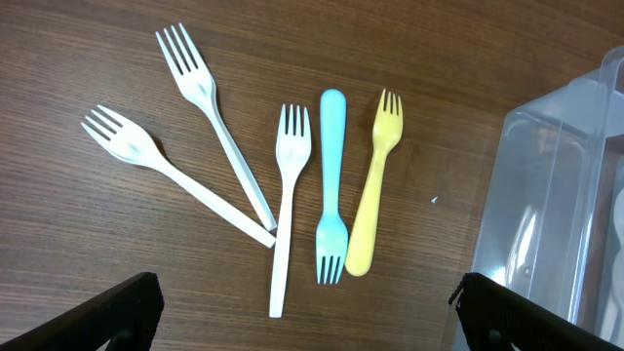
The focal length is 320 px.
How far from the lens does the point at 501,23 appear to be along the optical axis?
0.31 meters

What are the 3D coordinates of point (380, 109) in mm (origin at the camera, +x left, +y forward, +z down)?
(-58, 268, -56)

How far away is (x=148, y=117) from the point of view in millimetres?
243

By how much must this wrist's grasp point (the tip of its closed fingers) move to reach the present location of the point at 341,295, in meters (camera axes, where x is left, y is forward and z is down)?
(-0.025, 0.156, 0.061)

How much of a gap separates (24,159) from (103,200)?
6.1cm

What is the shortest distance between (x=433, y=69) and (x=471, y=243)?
0.16 metres

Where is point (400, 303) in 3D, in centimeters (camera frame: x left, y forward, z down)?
(-7.2, 25.9, 10.5)

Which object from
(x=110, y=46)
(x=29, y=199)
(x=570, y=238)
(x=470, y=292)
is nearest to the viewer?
(x=470, y=292)

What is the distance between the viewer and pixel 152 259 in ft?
0.76

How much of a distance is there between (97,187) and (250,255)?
0.12 metres

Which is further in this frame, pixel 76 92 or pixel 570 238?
pixel 76 92

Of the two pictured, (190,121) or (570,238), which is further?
(190,121)

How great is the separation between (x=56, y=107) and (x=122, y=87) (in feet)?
0.16

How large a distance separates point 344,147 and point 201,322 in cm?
17.4

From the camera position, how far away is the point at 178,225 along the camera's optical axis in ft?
0.78

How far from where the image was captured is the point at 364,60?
282 mm

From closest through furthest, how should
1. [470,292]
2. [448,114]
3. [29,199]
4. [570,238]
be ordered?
1. [470,292]
2. [570,238]
3. [29,199]
4. [448,114]

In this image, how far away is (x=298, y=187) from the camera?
25.7 cm

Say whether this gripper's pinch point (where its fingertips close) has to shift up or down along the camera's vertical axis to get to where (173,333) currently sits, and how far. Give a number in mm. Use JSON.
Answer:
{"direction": "down", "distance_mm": 80}

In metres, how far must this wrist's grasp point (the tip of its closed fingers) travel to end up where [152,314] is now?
0.05

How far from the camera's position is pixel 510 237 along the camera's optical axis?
28.4cm

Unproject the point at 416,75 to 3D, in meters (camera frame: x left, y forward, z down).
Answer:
(-0.096, 0.289, -0.092)

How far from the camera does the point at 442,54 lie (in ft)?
0.97

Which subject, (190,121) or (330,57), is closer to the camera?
(190,121)

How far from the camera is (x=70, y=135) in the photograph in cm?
23.2

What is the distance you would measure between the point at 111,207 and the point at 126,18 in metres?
0.15

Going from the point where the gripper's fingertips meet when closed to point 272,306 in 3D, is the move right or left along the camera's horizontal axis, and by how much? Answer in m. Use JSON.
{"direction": "left", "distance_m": 0.029}
